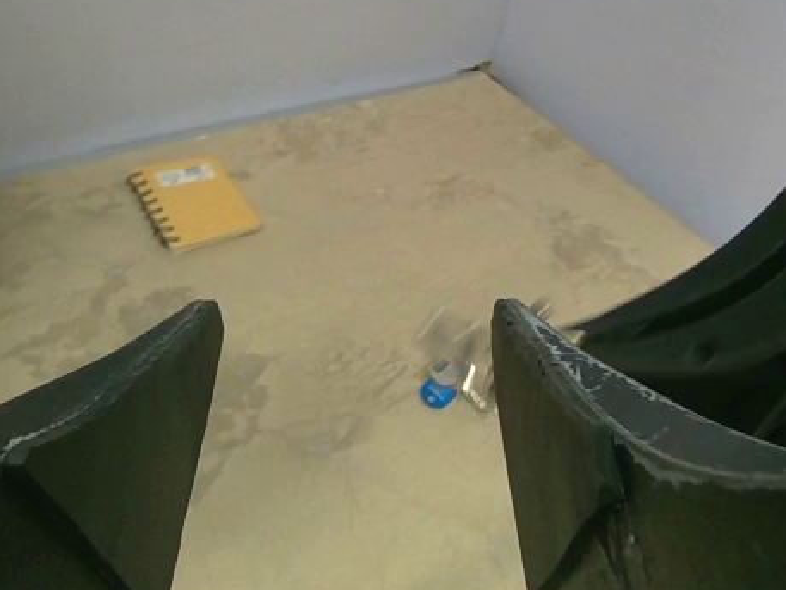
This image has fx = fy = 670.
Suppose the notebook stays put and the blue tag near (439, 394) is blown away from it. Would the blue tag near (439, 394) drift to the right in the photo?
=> Yes.
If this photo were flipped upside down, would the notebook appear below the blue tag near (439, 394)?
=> Yes.
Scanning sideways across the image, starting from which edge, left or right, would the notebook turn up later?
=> Right.
